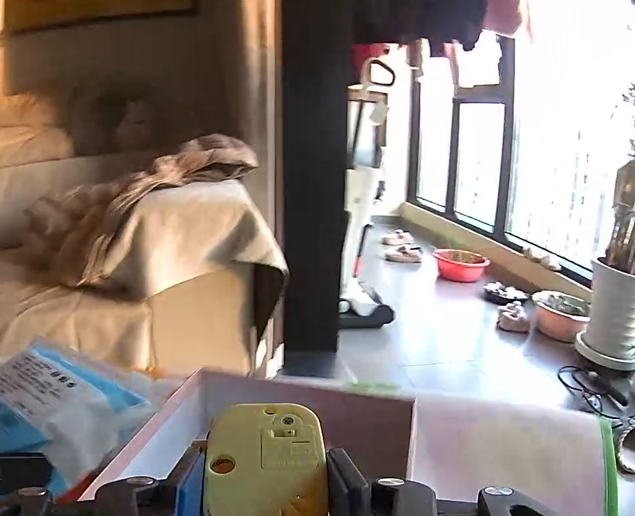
So how far away from us is pixel (451,114) in this picture (metres)? Leave out the unit.
3.47
Note to self: check how much farther the box at (372,437) is from the camera than pixel (303,441). Use metres. Leave out the unit.
0.27
Give me the range from the camera to pixel (501,118). Use metres. Leave out the unit.
2.93
Camera distance of pixel (600,91) (metres)? Leave out the unit.
2.11
Estimate how far the box at (372,437) lies from the yellow clock at (265,480) in the physical scene. Use metres. Leave out the unit.
0.30
Please give distance of pixel (501,118) from pixel (56,16). Use metres. Leave out the unit.
2.57
